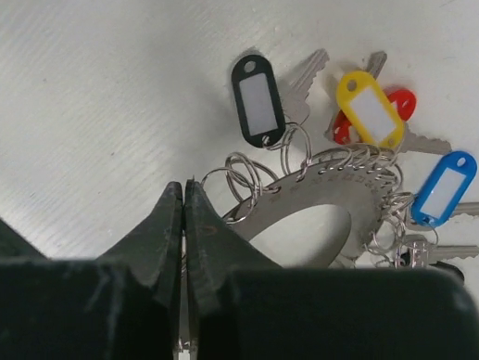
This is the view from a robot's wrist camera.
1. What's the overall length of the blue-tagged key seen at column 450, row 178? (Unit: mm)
48mm
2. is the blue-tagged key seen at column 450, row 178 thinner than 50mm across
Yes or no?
Yes
